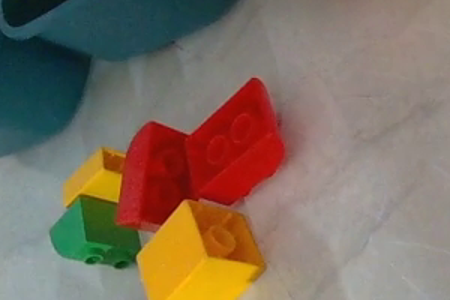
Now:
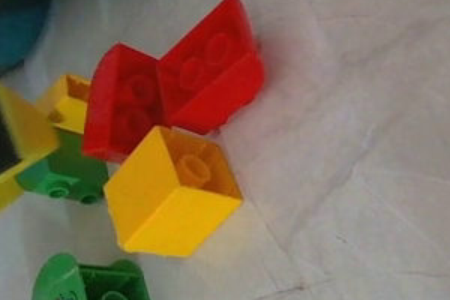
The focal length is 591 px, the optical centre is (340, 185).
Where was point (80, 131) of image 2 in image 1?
[115, 200]
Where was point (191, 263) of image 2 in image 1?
out of view
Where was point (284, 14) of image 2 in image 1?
[303, 92]
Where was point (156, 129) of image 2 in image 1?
[185, 203]
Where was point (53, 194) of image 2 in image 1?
[88, 260]
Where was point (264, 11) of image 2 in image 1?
[285, 89]
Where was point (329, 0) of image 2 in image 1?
[344, 81]
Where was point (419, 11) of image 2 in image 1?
[426, 92]
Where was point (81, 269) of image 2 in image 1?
out of view
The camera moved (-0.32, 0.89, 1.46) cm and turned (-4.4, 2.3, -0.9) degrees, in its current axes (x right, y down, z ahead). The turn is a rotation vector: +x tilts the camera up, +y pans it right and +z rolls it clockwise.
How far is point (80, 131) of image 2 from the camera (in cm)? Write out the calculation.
In image 1: (115, 200)
Lens distortion: small
Corrected for the turn = (115, 200) rotated by (4.4, -2.3, 0.9) degrees = (87, 151)
Shift in y = 151 - 131 = 20 px
Pixels from centre = 151 - 185 = -34 px
Depth = (focal length × move down - pixels from centre × move ahead) / shift = (591 × 0.89 - (-34) × 1.46) / 20 = (525.99 - (-49.64)) / 20 = 575.63 / 20 = 28.8 cm
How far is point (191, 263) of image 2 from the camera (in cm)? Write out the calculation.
In image 1: out of view, so can't triangulate
Depth by eye ≈ 24.3 cm
